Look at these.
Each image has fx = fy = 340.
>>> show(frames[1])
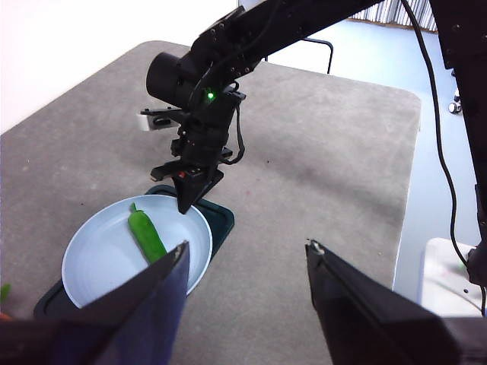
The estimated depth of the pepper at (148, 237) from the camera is 19.4 inches.
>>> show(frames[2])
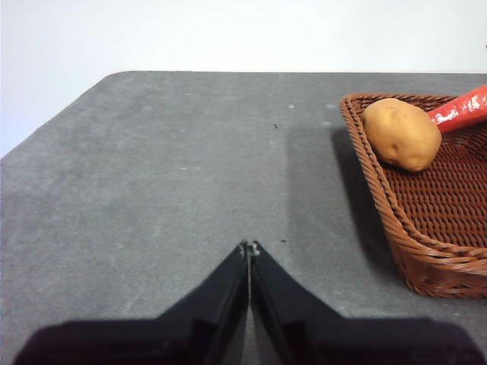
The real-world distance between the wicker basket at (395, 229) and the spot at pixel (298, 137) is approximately 10.4 inches.
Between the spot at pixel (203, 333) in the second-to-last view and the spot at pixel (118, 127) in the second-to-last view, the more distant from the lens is the spot at pixel (118, 127) in the second-to-last view.
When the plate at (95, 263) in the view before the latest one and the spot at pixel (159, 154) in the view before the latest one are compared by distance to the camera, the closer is the plate at (95, 263) in the view before the latest one.
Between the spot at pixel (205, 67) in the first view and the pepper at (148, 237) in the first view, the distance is 9.9 inches.
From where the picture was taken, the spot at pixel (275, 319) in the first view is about 17.3 inches away.
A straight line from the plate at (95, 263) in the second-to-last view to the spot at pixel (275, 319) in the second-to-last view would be 10.0 inches long.
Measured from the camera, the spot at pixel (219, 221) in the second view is 12.9 inches away.
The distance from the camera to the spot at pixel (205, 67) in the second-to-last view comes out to 15.2 inches.
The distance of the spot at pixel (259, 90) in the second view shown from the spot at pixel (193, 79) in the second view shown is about 5.6 inches.
